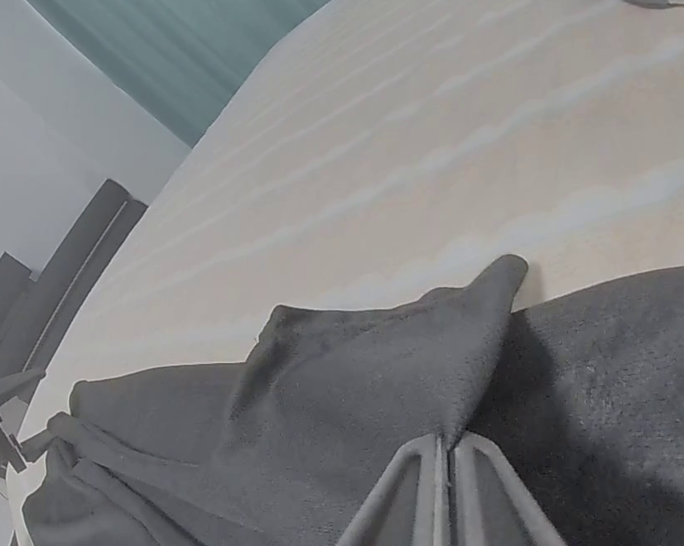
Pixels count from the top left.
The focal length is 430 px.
- camera proximity the spot at pixel 342,123 vs the spot at pixel 97,274: the spot at pixel 342,123
- depth of the spot at pixel 65,309: 1994 millimeters
- range the spot at pixel 575,312 to the spot at pixel 97,274: 2407 millimeters
- distance from camera to the spot at pixel 599,27: 185 millimeters
- distance between the spot at pixel 434,193 and the spot at pixel 580,80: 95 millimeters
- line length the spot at pixel 599,27 to the spot at pixel 342,123: 236 millimeters
- the spot at pixel 575,312 or the spot at pixel 580,80 farther away: the spot at pixel 580,80
